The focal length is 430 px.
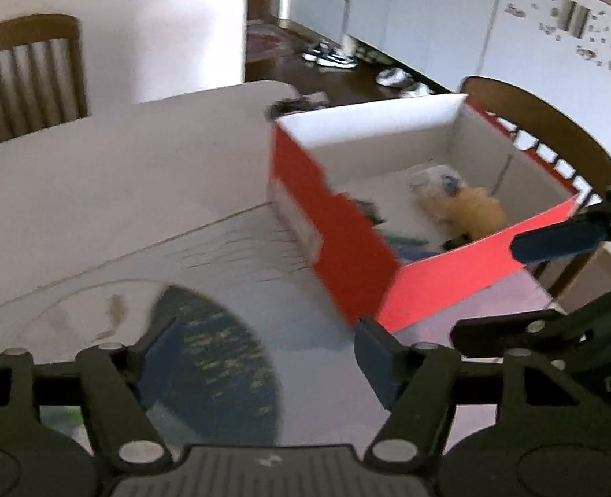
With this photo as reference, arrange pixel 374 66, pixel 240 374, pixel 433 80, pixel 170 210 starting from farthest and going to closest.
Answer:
pixel 374 66 → pixel 433 80 → pixel 170 210 → pixel 240 374

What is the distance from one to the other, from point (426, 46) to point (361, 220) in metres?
2.166

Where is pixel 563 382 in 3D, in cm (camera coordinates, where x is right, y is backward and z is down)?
(5.5, -7.7, 2.9)

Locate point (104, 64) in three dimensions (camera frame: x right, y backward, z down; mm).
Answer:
(-593, -1108, -545)

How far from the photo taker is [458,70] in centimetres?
202.2

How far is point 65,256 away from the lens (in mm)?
401

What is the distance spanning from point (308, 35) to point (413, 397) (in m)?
3.147

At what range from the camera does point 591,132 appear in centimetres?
155.8

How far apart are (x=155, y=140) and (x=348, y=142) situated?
0.262 metres

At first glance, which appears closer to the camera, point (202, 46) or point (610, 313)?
point (610, 313)

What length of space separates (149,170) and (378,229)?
286mm

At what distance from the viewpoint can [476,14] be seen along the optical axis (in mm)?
1775

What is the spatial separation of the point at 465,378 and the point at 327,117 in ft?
1.286

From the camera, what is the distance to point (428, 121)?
0.528m

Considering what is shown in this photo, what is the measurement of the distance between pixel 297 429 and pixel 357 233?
0.161m

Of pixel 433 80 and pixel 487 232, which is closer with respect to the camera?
pixel 487 232

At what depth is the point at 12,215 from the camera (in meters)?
0.425

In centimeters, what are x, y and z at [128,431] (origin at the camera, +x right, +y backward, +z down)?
(-3.0, -6.6, 3.2)

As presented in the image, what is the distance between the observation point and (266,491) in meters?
0.053

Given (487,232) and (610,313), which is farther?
(487,232)

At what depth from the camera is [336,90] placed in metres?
2.354

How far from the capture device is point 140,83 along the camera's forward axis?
122.9cm

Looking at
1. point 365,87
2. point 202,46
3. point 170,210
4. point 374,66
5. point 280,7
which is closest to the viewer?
point 170,210
